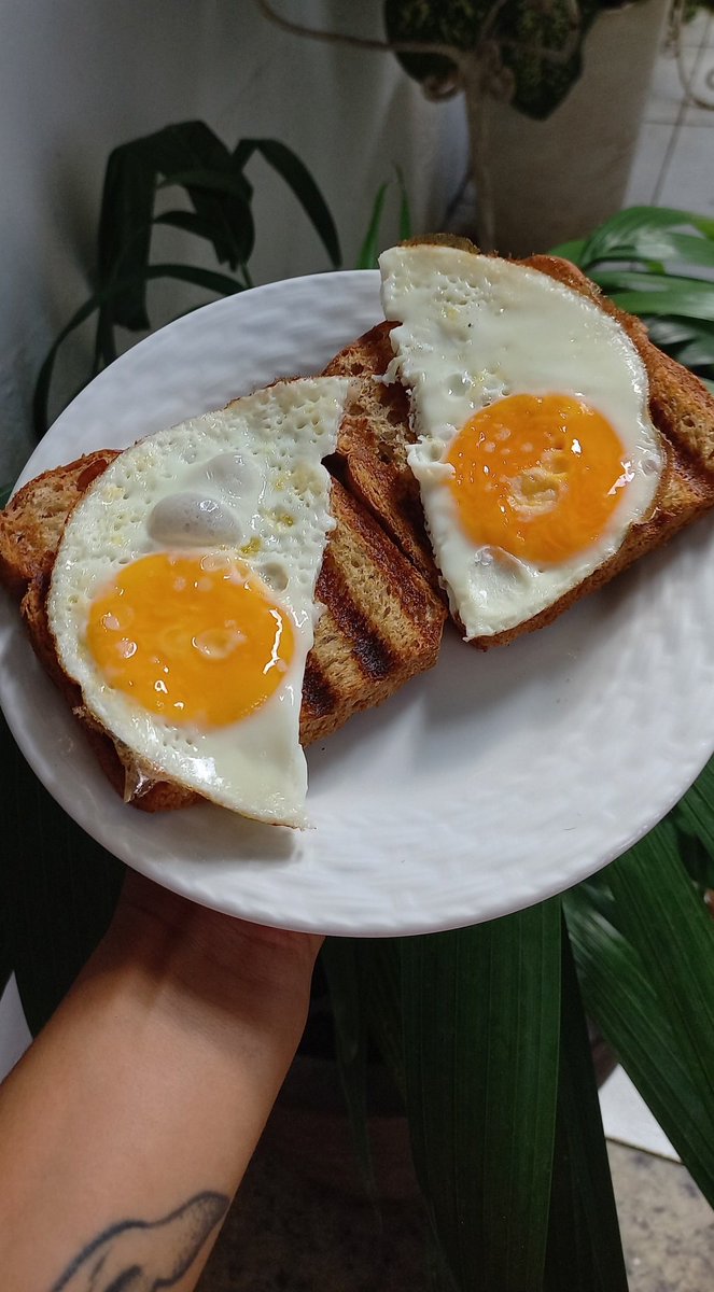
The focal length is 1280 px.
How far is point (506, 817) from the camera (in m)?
0.323
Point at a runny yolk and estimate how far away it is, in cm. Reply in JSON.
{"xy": [191, 637], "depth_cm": 31.8}
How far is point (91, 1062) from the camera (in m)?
0.310
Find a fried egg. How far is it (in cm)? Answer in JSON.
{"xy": [207, 594], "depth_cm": 32.3}
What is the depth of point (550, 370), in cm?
35.8
